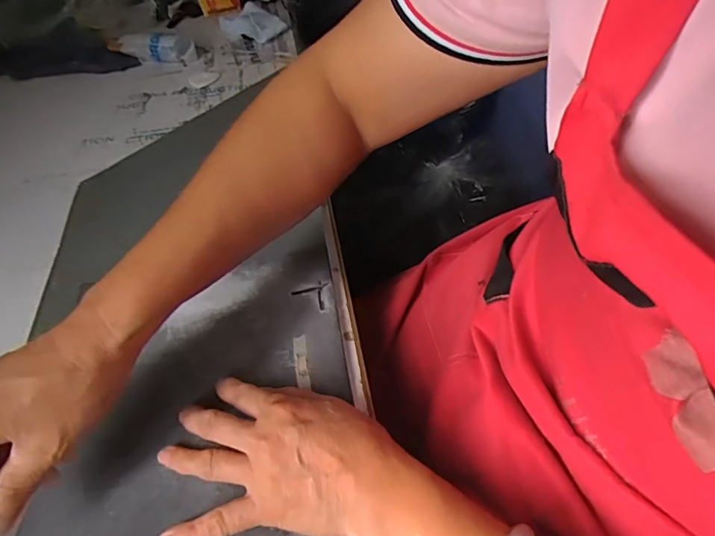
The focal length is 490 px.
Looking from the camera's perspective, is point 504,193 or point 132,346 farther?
point 504,193

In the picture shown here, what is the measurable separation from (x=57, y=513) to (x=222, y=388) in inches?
5.01

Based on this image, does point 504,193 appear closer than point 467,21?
No

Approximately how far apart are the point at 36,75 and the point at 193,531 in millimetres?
718

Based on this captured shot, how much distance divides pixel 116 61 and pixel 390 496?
0.73 m

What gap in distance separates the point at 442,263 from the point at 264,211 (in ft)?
0.68

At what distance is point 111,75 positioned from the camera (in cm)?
71.2

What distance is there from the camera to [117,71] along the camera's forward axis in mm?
720

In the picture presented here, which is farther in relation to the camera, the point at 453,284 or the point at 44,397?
the point at 453,284

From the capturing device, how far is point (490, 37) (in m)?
0.26

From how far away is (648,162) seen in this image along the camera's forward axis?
202 millimetres

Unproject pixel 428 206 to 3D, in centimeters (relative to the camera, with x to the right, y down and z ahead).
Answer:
(13.6, -11.9, 94.7)

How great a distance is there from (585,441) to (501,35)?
230 millimetres

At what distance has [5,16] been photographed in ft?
2.56

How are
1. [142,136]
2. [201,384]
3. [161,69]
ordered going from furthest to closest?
1. [161,69]
2. [142,136]
3. [201,384]

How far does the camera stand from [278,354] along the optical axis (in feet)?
1.27

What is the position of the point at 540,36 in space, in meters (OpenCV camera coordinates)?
(0.094, -0.119, 0.252)

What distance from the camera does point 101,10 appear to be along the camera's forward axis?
79.0 centimetres

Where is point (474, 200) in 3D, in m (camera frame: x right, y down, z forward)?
(0.223, -0.129, 0.934)

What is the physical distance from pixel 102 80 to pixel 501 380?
68.9 cm

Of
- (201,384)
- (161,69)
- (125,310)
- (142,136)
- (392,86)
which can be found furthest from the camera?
(161,69)

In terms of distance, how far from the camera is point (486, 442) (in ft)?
1.06

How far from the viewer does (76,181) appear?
1.851 feet
